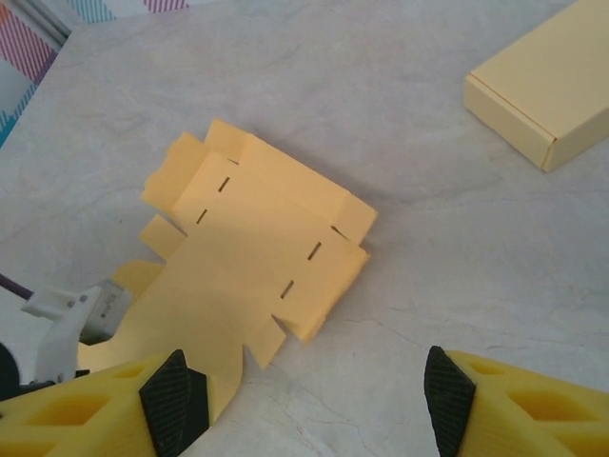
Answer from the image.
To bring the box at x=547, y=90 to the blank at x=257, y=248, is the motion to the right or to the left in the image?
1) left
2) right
1)
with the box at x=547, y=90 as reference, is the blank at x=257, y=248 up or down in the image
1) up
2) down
2)
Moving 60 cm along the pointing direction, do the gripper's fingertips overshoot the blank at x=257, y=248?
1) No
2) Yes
2)
